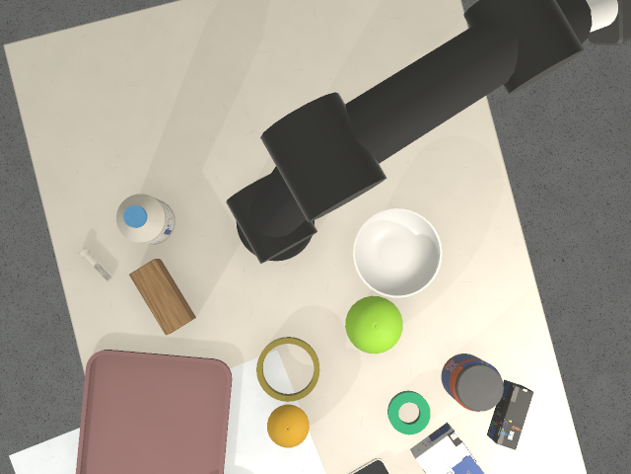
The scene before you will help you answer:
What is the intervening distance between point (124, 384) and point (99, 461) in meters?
0.119

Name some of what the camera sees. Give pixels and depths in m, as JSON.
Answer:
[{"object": "bolt", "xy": [95, 264], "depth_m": 1.376}, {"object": "bowl", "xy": [397, 253], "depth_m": 1.386}]

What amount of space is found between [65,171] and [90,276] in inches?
6.34

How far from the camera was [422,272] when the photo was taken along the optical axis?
1.373 m

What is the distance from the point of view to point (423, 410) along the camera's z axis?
4.470 feet

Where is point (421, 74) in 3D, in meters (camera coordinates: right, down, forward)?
(0.103, -0.157, 0.903)

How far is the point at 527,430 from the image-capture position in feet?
4.530

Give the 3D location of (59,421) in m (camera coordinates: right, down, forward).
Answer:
(-0.572, 0.411, 2.083)

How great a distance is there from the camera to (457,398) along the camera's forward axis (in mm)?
1264

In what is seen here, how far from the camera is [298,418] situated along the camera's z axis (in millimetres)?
1331

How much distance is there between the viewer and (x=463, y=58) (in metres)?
0.910

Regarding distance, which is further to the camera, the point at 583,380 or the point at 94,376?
the point at 583,380

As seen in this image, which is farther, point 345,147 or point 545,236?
point 545,236

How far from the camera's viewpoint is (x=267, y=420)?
138.0 cm

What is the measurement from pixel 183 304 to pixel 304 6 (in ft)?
1.577

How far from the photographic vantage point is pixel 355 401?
138.2 cm

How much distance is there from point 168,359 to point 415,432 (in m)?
0.379
